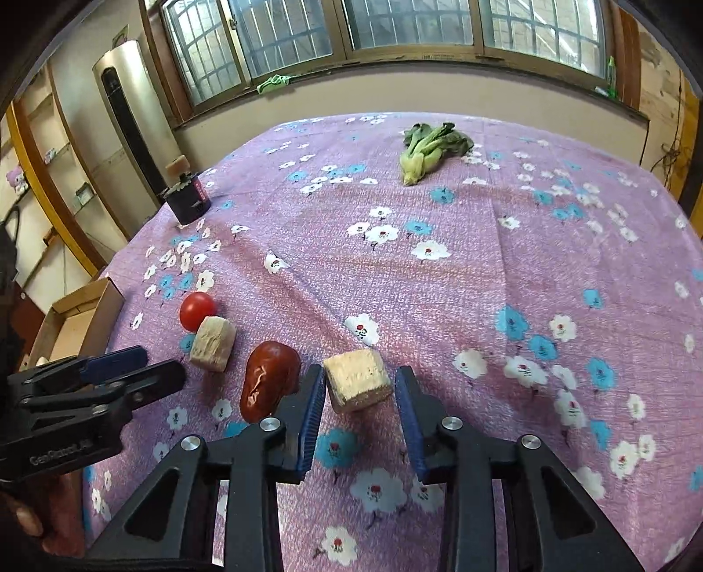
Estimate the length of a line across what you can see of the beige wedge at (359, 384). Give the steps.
Real size ≈ 2.7 cm
Edge pixels: (351, 351), (365, 408)
Size in pixels = √((365 − 351)² + (408 − 351)²) = 59 px
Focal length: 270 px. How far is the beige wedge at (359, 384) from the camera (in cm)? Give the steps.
Distance = focal length × real size ÷ size in pixels = 270 × 2.7 ÷ 59 = 12.4 cm
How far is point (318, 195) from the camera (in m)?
0.273
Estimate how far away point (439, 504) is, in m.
0.095
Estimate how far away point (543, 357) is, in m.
0.127
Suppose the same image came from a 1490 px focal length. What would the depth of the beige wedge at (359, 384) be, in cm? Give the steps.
Distance = focal length × real size ÷ size in pixels = 1490 × 2.7 ÷ 59 = 68.2 cm
